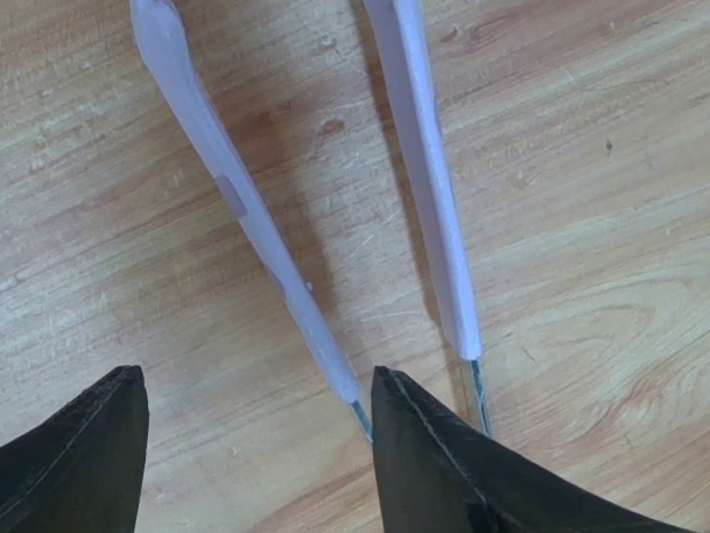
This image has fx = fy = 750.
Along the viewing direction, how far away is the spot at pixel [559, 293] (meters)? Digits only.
0.188
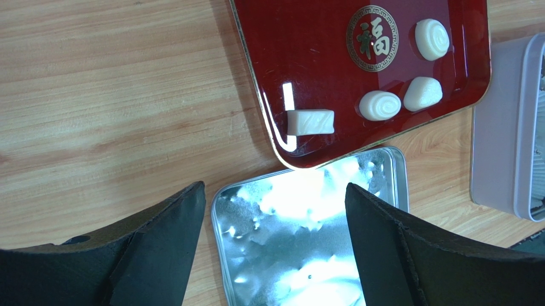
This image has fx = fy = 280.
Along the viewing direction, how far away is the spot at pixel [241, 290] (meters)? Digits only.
0.236
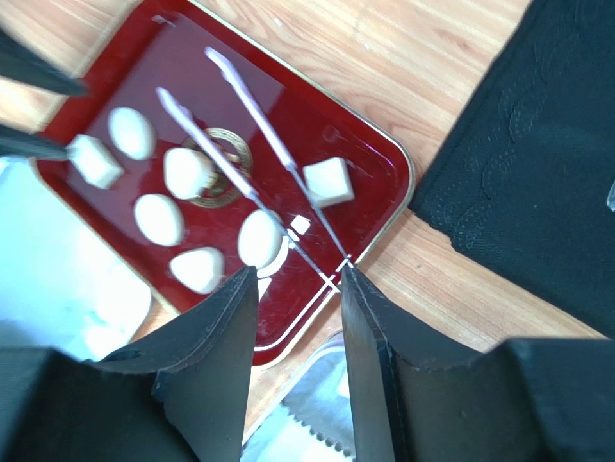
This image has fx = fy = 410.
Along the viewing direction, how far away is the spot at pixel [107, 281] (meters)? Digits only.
0.289
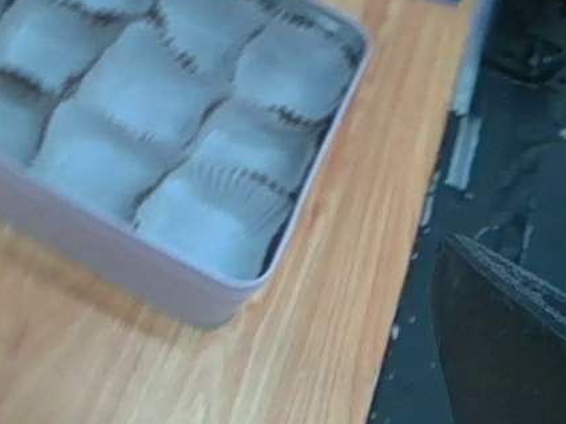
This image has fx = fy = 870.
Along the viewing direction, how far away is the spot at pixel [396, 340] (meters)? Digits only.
0.471
